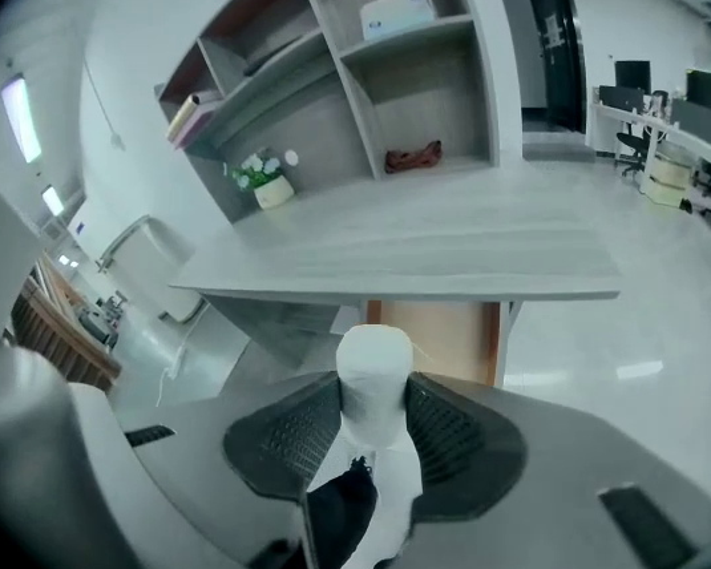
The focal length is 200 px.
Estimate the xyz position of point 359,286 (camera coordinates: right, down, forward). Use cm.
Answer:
(0.4, 0.2, 20.0)

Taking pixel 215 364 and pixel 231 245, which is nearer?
pixel 231 245

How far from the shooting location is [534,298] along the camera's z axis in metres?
0.12

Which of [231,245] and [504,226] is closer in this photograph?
[504,226]

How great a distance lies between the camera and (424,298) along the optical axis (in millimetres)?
167

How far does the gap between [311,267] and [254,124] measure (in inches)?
22.34

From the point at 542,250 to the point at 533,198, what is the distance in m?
0.11

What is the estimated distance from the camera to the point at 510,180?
0.763 ft

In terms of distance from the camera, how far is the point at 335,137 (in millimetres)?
452

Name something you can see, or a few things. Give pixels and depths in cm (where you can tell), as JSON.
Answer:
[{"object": "grey tabletop", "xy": [395, 262], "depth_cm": 20.4}, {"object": "brown drawer", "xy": [437, 334]}]

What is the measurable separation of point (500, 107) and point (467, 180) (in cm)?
22.1

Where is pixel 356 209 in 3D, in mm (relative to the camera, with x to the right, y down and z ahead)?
(1, -130, 333)

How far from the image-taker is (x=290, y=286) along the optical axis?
24.9 centimetres

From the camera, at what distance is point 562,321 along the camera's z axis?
0.63 metres

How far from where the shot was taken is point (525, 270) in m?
0.13

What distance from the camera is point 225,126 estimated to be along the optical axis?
0.49m

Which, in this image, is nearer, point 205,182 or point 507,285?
point 507,285

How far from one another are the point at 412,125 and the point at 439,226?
0.33 metres
